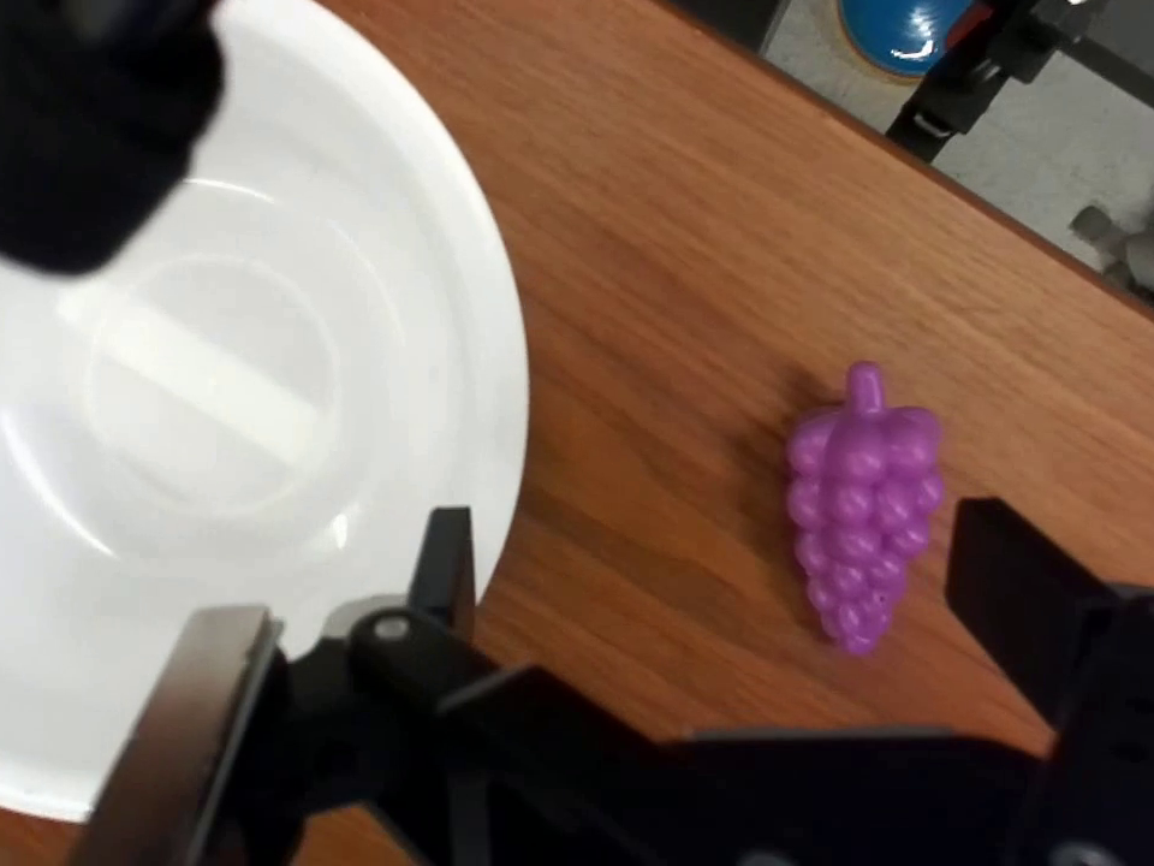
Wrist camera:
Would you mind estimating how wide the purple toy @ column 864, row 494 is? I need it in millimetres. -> 39
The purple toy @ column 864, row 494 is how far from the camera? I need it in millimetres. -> 239
